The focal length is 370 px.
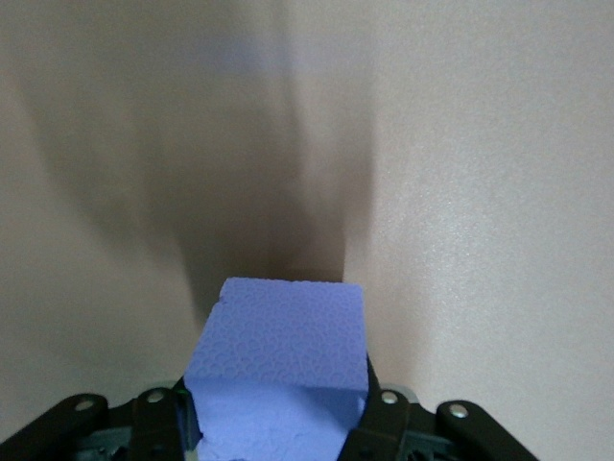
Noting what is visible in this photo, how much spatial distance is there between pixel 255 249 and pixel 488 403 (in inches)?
5.98

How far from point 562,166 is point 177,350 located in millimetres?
210

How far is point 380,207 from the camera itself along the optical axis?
166 millimetres

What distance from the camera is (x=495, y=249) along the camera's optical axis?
0.555ft

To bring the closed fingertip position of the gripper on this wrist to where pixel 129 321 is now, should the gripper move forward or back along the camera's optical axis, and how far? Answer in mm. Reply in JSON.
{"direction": "forward", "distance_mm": 40}

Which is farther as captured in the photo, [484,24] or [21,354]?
[21,354]

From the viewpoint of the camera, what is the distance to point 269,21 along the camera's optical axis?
14.1 centimetres

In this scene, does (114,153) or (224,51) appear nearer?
(224,51)

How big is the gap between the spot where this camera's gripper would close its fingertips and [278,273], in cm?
4.8

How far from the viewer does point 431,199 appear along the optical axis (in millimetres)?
163

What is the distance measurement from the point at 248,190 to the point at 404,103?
7.6 cm

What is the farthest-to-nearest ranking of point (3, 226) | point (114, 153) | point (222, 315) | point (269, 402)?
point (3, 226) → point (114, 153) → point (222, 315) → point (269, 402)

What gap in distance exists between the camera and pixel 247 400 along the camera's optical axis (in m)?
0.11

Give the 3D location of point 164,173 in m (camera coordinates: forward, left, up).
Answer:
(0.168, 0.066, 0.028)

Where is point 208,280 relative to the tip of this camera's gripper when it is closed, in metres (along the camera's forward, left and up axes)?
(0.025, 0.041, 0.039)

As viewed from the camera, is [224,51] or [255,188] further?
[255,188]

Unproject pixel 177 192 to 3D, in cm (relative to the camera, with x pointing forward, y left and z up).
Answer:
(17.2, 6.2, 1.9)

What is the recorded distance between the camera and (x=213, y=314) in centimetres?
13.2

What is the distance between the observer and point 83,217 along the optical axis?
0.594 ft

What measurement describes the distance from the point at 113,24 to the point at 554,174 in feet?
0.62

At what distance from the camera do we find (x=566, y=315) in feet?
0.59

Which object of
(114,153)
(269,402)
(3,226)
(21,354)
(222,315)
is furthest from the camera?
(21,354)

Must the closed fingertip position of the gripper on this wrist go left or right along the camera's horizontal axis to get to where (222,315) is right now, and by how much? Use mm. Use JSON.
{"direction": "left", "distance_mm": 21}

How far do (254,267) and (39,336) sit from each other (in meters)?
0.14

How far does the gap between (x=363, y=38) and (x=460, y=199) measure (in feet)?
0.25

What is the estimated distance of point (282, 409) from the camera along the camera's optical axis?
0.11m

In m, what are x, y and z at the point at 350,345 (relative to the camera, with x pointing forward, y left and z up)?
(0.122, -0.013, -0.036)
